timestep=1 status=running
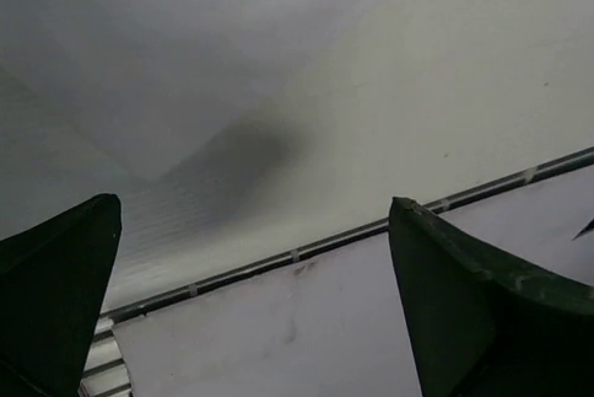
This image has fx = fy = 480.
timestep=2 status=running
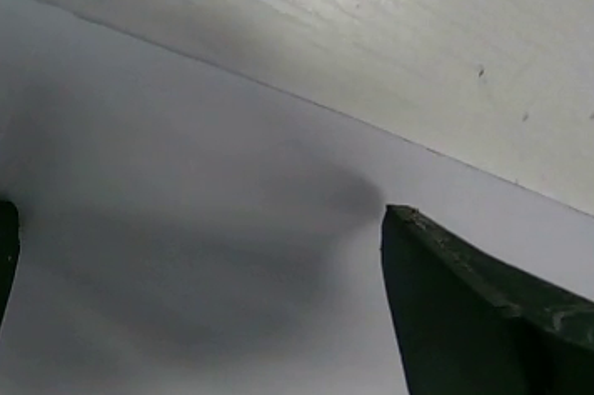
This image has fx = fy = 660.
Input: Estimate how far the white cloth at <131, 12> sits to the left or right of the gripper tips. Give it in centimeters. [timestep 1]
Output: 3.1 cm left
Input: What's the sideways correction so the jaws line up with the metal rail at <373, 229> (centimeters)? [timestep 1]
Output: 6.1 cm right
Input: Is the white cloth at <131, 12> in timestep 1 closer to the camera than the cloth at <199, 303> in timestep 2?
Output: Yes
